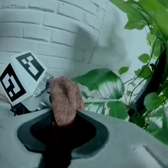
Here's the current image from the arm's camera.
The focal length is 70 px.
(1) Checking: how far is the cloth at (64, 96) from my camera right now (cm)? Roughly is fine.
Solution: About 9 centimeters.
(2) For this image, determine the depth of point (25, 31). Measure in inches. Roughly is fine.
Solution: About 6 inches.
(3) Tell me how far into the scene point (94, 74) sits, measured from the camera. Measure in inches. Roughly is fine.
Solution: About 9 inches.
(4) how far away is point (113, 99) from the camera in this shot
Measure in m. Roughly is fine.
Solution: About 0.19 meters.
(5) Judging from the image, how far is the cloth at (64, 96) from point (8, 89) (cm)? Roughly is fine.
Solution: About 9 centimeters.
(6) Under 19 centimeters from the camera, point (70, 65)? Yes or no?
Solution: No.
